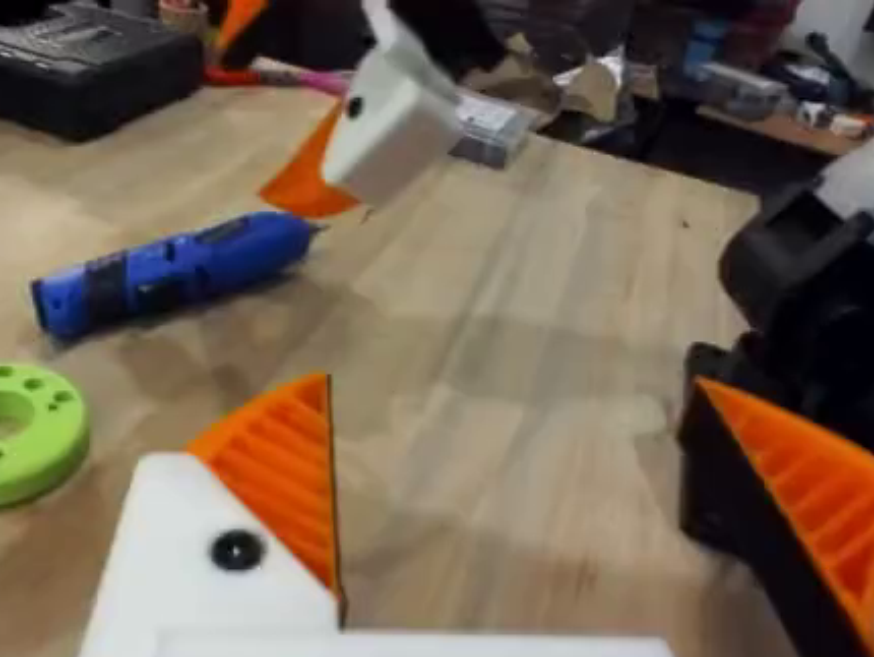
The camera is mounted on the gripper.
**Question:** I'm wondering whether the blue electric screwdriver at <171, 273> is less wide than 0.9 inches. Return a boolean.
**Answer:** false

